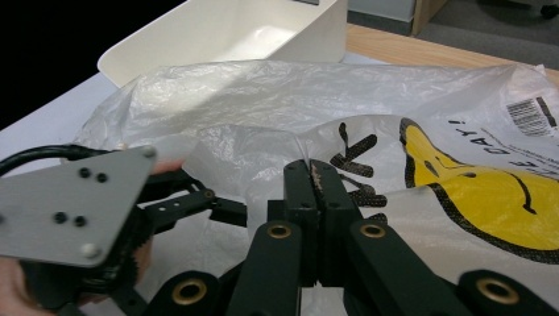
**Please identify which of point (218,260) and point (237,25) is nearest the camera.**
point (218,260)

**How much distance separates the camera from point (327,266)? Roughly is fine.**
3 in

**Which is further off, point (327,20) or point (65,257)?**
point (327,20)

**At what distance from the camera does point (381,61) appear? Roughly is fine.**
15 in

